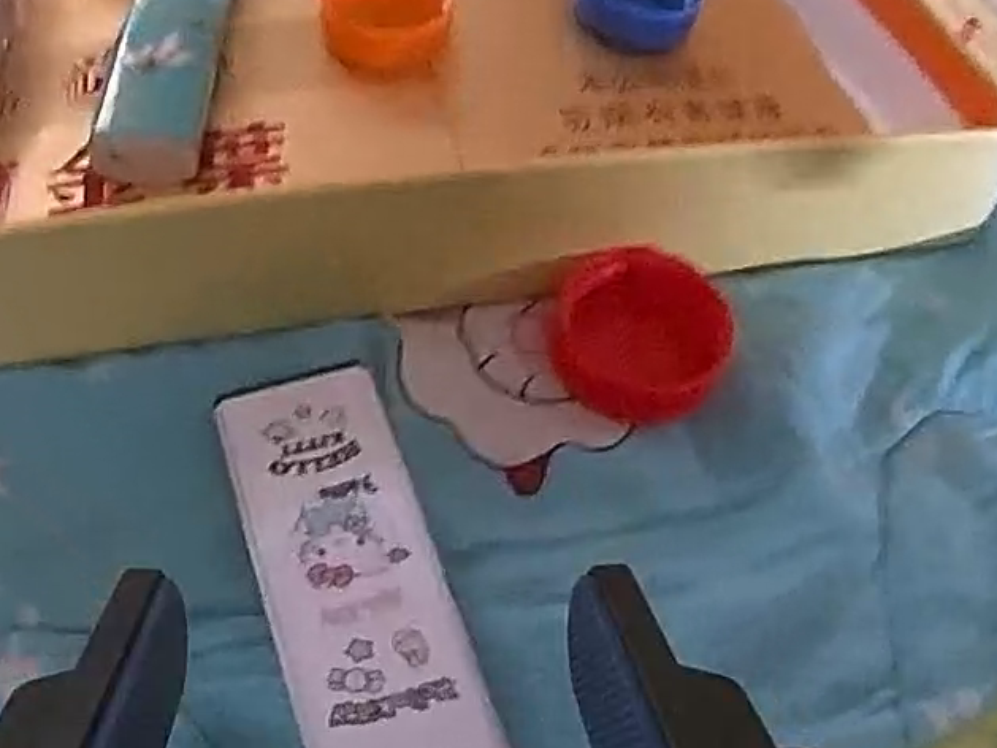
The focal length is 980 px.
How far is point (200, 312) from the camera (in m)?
0.158
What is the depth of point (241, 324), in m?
0.163
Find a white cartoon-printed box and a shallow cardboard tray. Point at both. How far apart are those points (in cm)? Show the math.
White cartoon-printed box: pixel (346, 499), depth ≈ 13.7 cm
Shallow cardboard tray: pixel (233, 284), depth ≈ 15.5 cm
Gap in the image plane ≈ 3.7 cm
Depth gap = 15.5 - 13.7 = 1.8 cm
Straight-line distance = √(gap in the image plane² + depth gap²) = √(3.7² + 1.8²) = 4.1 cm
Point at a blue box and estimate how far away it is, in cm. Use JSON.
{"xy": [165, 48], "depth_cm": 19.2}
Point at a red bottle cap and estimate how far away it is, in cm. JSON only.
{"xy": [637, 332], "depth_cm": 16.3}
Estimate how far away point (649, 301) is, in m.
0.166
